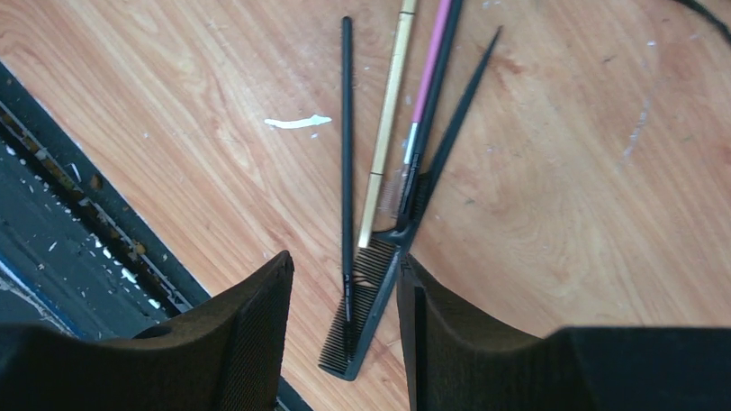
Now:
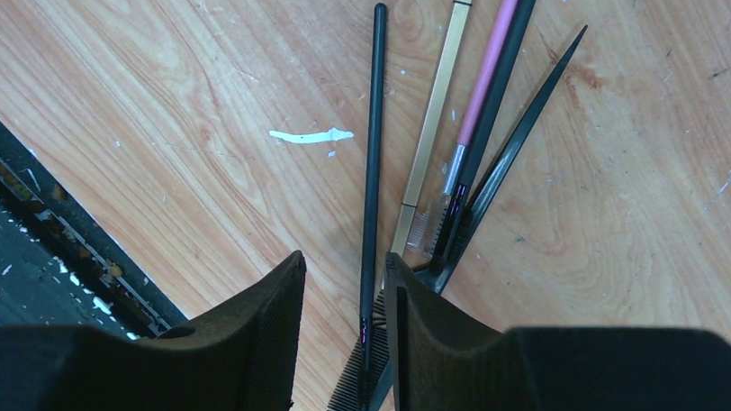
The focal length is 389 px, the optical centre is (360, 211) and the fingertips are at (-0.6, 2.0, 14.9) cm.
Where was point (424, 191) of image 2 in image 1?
[388, 162]
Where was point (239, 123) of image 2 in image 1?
[241, 114]
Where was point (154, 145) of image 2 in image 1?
[174, 135]
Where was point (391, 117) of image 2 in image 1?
[359, 104]
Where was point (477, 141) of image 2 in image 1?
[426, 118]
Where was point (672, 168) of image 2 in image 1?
[585, 136]
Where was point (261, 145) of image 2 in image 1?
[258, 131]
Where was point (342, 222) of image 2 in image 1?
[324, 191]
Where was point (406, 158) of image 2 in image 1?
[373, 136]
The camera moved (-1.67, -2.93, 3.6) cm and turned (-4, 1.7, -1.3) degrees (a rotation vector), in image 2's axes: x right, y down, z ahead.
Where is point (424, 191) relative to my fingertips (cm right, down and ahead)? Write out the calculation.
Same point in image 1: (388, 162)
Lens distortion: small
Corrected for the turn = (388, 162) rotated by (4, -1.7, 1.3) degrees = (378, 135)
Parallax in y = 135 - 191 = -56 px
Pixels from centre = 135 - 211 = -76 px
Depth = (focal length × move down - pixels from centre × move ahead) / parallax = (389 × (-2.93) - (-76) × 3.6) / (-56) = (-1139.77 - (-273.6)) / (-56) = -866.17 / (-56) = 15.5 cm
Right of the camera = (x - centre x) × depth / focal length = (424 - 360) × 15.5 / 389 = 2.6 cm
Down from the camera = (y - centre y) × depth / focal length = (191 - 211) × 15.5 / 389 = -0.8 cm
Offset = (right, down, depth) - fingertips = (2.6, -0.8, 15.5) - (-0.6, 2.0, 14.9) = (3.2, -2.8, 0.6) cm
Between the fingers? no
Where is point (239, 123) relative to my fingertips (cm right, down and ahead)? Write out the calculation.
Same point in image 1: (241, 114)
Lens distortion: small
Corrected for the turn = (241, 114) rotated by (4, -1.7, 1.3) degrees = (228, 81)
Parallax in y = 81 - 123 = -42 px
Pixels from centre = 81 - 211 = -130 px
Depth = (focal length × move down - pixels from centre × move ahead) / parallax = (389 × (-2.93) - (-130) × 3.6) / (-42) = (-1139.77 - (-468)) / (-42) = -671.77 / (-42) = 16.0 cm
Right of the camera = (x - centre x) × depth / focal length = (239 - 360) × 16.0 / 389 = -5.0 cm
Down from the camera = (y - centre y) × depth / focal length = (123 - 211) × 16.0 / 389 = -3.6 cm
Offset = (right, down, depth) - fingertips = (-5.0, -3.6, 16.0) - (-0.6, 2.0, 14.9) = (-4.4, -5.6, 1.1) cm
Between the fingers? no
